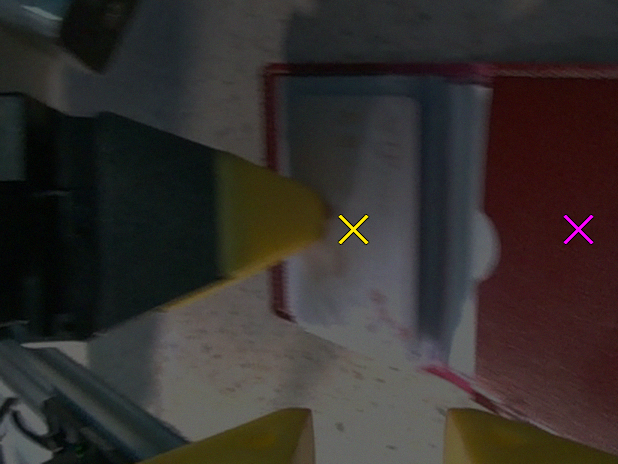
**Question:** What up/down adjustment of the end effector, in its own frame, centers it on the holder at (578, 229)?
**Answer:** 0.4 centimeters up.

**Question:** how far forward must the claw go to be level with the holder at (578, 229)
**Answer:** 6.5 centimeters.

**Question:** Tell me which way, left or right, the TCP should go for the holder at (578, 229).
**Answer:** Right.

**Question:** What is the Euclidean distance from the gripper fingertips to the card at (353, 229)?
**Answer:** 10.9 centimeters.

